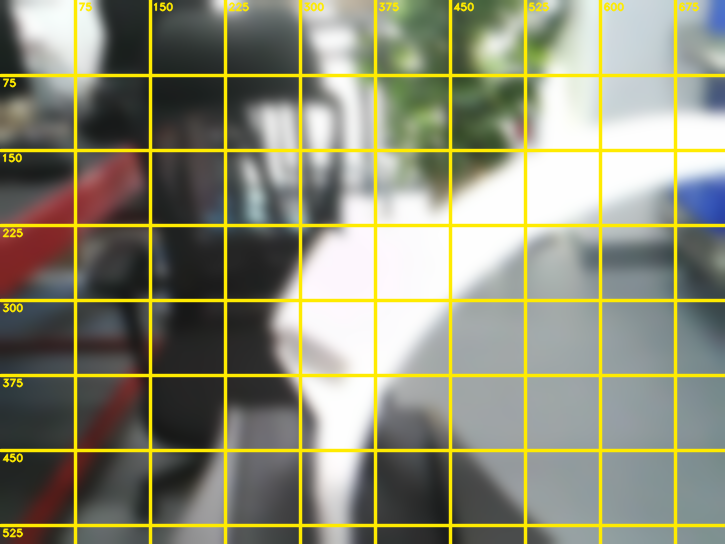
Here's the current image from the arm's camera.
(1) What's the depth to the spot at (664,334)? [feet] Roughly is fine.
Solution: 8 feet
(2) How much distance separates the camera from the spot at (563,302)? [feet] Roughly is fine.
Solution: 9 feet
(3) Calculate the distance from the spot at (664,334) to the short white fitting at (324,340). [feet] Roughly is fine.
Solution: 8 feet
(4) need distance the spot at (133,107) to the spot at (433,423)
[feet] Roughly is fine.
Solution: 5 feet
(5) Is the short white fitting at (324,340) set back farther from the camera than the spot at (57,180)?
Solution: nope
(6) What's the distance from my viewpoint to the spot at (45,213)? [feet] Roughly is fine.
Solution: 5 feet
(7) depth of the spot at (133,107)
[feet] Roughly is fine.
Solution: 5 feet
